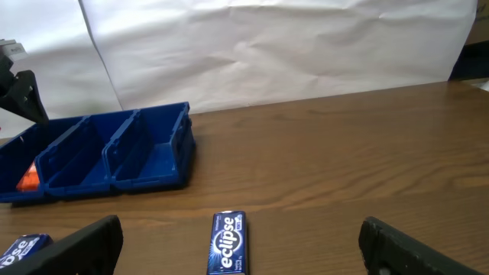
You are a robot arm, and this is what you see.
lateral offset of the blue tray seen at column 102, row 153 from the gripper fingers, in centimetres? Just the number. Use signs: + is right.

-20.1

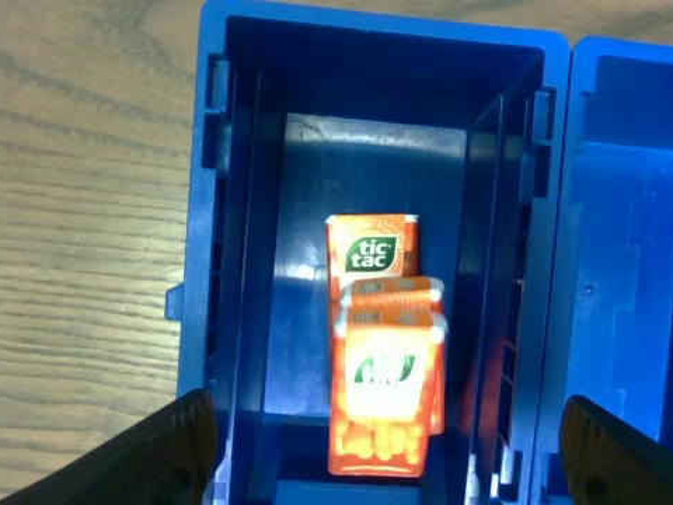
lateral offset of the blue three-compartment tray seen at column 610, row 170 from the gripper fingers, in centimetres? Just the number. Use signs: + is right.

9.4

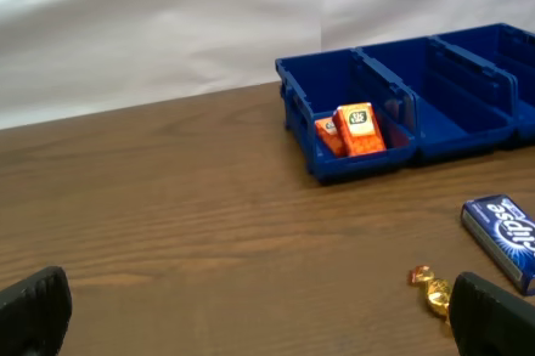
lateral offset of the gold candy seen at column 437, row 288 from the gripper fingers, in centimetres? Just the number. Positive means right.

11.8

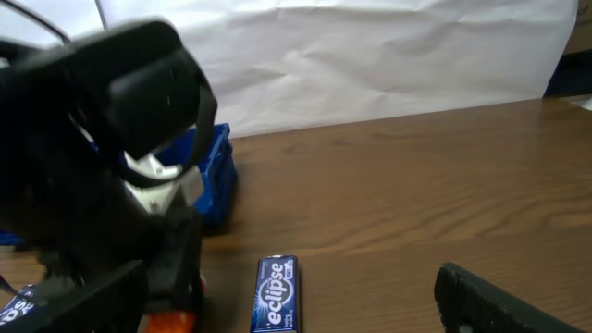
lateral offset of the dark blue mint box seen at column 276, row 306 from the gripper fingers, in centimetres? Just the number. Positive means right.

-1.7

